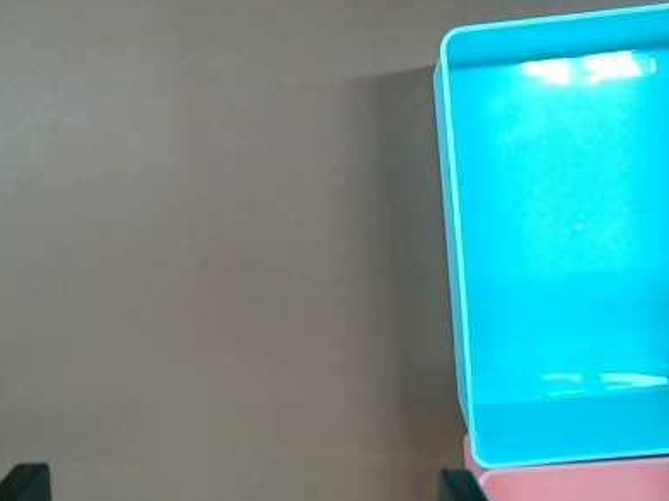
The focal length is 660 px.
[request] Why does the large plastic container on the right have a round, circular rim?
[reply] Its rim isn't circular; it is rectangular with rounded corners.
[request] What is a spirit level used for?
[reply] It is used to check whether a surface is perfectly horizontal or vertical.
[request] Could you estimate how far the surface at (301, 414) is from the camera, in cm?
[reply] Around 58.5 centimeters.
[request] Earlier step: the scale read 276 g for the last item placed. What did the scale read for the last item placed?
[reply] 276 g
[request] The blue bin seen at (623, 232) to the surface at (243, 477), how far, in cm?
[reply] Around 39.3 centimeters.
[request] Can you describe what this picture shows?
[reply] An empty bright blue plastic bin sits at the right of a plain grey-brown surface, with part of a pink container below it and two dark gripper tips at the bottom edge.
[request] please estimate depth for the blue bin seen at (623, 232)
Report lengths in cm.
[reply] Around 56.6 centimeters.
